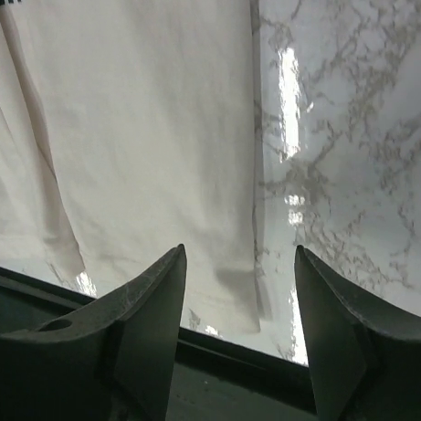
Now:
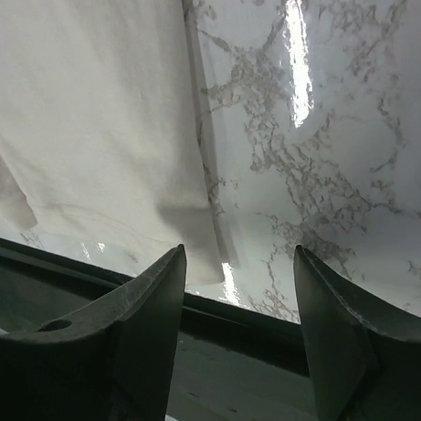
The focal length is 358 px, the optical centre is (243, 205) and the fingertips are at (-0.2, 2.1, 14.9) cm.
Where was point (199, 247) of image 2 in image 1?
[242, 302]
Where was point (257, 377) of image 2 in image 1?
[275, 417]
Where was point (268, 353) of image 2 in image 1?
[288, 396]
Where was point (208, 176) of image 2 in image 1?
[255, 246]
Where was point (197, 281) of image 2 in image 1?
[238, 331]
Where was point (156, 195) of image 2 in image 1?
[215, 261]
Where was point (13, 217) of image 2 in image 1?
[64, 264]
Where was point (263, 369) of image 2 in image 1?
[282, 410]
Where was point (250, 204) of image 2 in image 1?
[289, 270]
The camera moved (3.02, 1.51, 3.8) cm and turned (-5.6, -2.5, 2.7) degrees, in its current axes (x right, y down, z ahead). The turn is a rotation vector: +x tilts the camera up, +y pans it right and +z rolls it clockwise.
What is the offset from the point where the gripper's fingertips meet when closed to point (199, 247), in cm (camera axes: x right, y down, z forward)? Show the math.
Match in image 1: (242, 302)
Lens distortion: small
Corrected for the turn = (242, 302) rotated by (5.6, 2.5, -2.7) degrees = (261, 265)
Parallax in x = 261 − 199 = 62 px
Pixels from centre = 261 − 243 = 18 px
Depth = (focal length × move right − pixels from centre × move ahead) / parallax = (358 × 3.02 − 18 × 3.8) / 62 = (1081.16 − 68.4) / 62 = 1012.76 / 62 = 16.3 cm
Right of the camera = (x − centre x) × depth / focal length = (199 − 243) × 16.3 / 358 = -2.0 cm
Down from the camera = (y − centre y) × depth / focal length = (247 − 205) × 16.3 / 358 = 1.9 cm
Offset = (right, down, depth) − fingertips = (-2.0, 1.9, 16.3) − (-0.2, 2.1, 14.9) = (-1.8, -0.2, 1.4) cm
Would the fingertips close on that exact spot? maybe
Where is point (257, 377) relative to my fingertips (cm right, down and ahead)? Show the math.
Match in image 1: (275, 417)
Lens distortion: small
Corrected for the turn = (275, 417) rotated by (5.6, 2.5, -2.7) degrees = (298, 371)
Parallax in x = 298 − 257 = 41 px
Pixels from centre = 298 − 243 = 55 px
Depth = (focal length × move right − pixels from centre × move ahead) / parallax = (358 × 3.02 − 55 × 3.8) / 41 = (1081.16 − 209) / 41 = 872.16 / 41 = 21.3 cm
Right of the camera = (x − centre x) × depth / focal length = (257 − 243) × 21.3 / 358 = 0.8 cm
Down from the camera = (y − centre y) × depth / focal length = (377 − 205) × 21.3 / 358 = 10.2 cm
Offset = (right, down, depth) − fingertips = (0.8, 10.2, 21.3) − (-0.2, 2.1, 14.9) = (1.0, 8.1, 6.4) cm
Would the fingertips close on that exact spot? no
